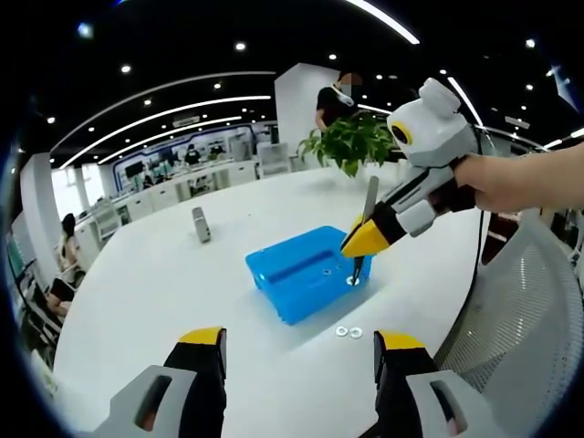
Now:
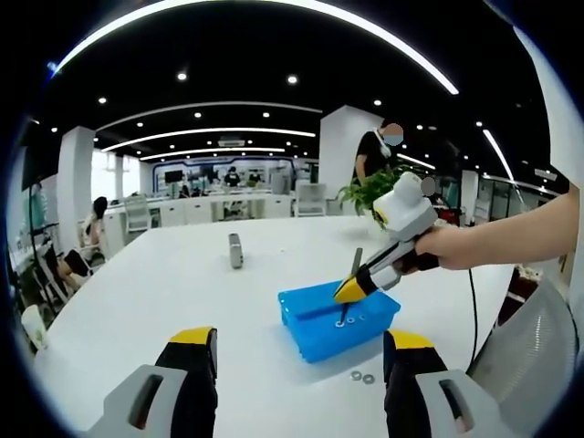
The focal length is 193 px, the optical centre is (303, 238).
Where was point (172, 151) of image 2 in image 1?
[128, 145]
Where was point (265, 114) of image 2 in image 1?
[217, 85]
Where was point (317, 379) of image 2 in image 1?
[299, 341]
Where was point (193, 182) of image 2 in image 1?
[155, 170]
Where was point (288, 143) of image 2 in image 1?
[244, 110]
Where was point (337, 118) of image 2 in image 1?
[291, 76]
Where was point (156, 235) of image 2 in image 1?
[127, 231]
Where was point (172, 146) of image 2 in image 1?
[127, 140]
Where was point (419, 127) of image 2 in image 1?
[378, 76]
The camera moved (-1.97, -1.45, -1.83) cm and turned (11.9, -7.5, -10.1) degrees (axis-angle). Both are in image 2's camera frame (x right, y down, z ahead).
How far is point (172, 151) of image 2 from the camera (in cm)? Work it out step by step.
Same point in image 1: (128, 145)
Lens distortion: too large to triangulate
Depth ≈ 442.1 cm
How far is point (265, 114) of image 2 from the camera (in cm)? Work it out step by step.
Same point in image 1: (217, 85)
Lens distortion: too large to triangulate
Depth ≈ 352.7 cm
